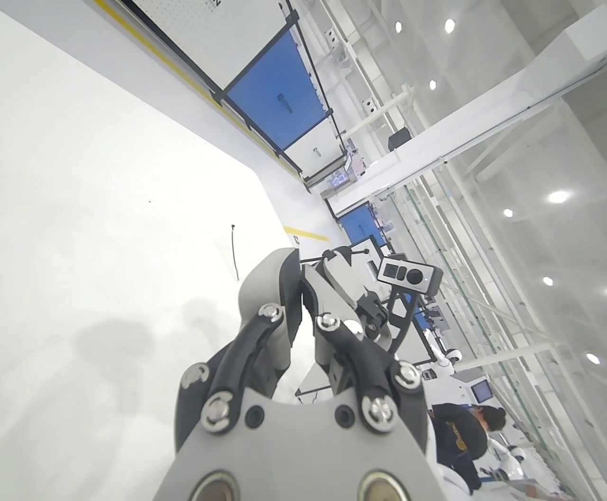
**Checking: how far is the point at (124, 42) from my camera right now?
a: 455 in b: 209 in c: 96 in d: 44 in**
d: 44 in

**distance from camera to the point at (146, 53)?
a: 92 in b: 49 in c: 176 in**
b: 49 in

**What distance is the point at (140, 83) from the camera at?
a: 108 in b: 43 in c: 27 in d: 68 in**
b: 43 in

**For this image, is the camera closer to the point at (275, 38) or not, when compared with the point at (77, 457)?
a: Yes b: No**
b: No

**From the camera, how far is the point at (414, 282)?
a: 40 in b: 10 in c: 82 in d: 20 in**
b: 10 in

**Could you estimate how far the point at (404, 31) is from the camera?
a: 82 in b: 137 in**
b: 137 in

